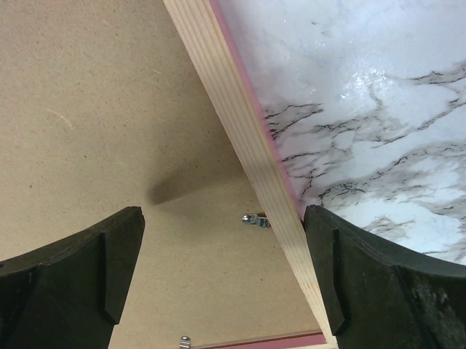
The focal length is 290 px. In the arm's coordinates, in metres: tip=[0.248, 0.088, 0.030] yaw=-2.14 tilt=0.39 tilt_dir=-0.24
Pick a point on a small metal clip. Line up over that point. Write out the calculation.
Small metal clip: at (258, 219)
Where the gripper would land: (226, 203)
Gap right in the image ≈ 0.018 m
Gap up in the image ≈ -0.009 m
Image right, in the arm's axes = (cos(yaw), sin(yaw)) = (cos(-2.14), sin(-2.14)) = (-0.539, -0.842)
Image up, in the arm's axes = (-sin(yaw), cos(yaw)) = (0.842, -0.539)
Move = gap right · image right + gap up · image up = 0.018 · (-0.539, -0.842) + (-0.009) · (0.842, -0.539) = (-0.017, -0.010) m
Goal = tip + move = (0.248, 0.088) + (-0.017, -0.010) = (0.231, 0.078) m
Length of the move = √((-0.017)² + (-0.010)²) = 0.01972 m
Lined up before the move (within 0.02 m)? 0.01972 < 0.02, so yes
